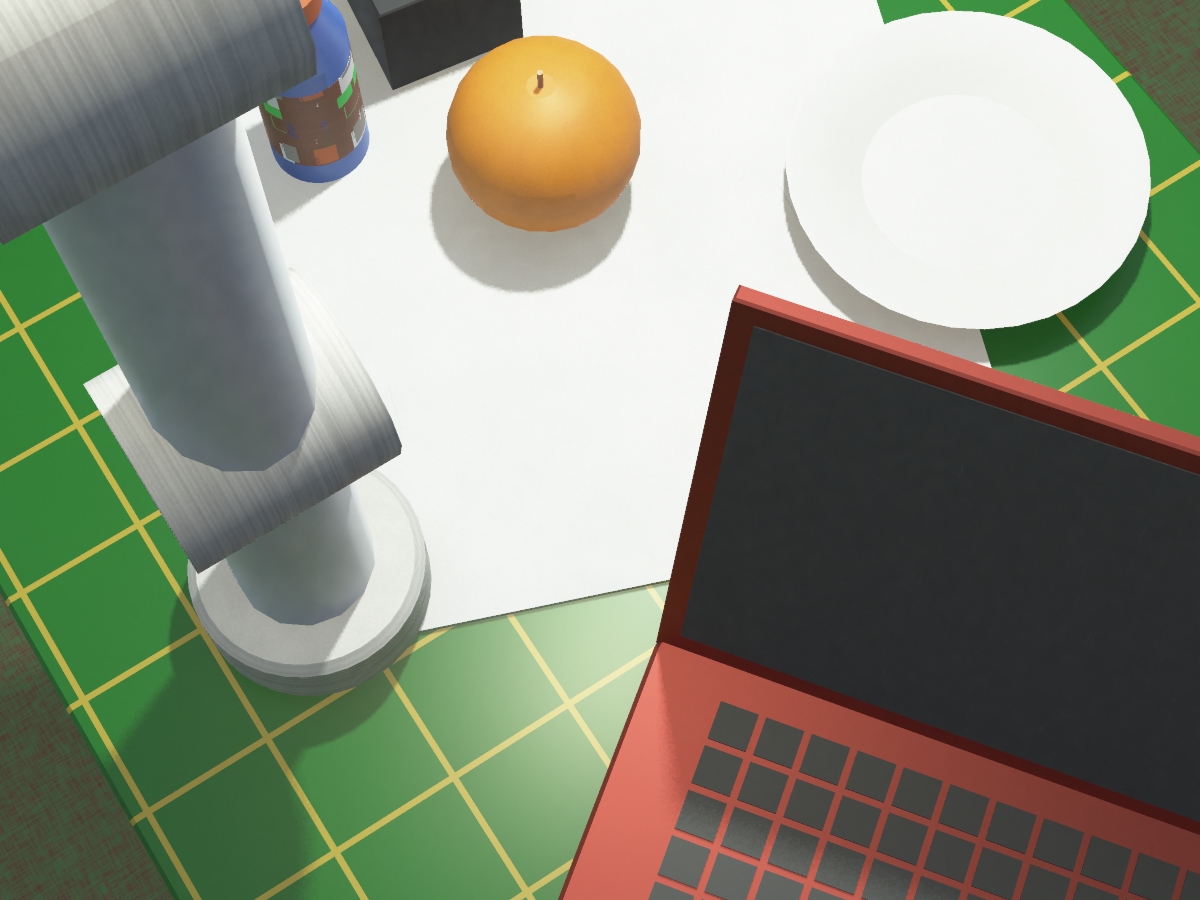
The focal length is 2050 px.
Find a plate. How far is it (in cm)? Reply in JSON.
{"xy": [968, 169], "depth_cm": 91.1}
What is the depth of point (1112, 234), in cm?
88.6
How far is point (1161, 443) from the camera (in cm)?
65.1
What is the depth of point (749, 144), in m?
0.922
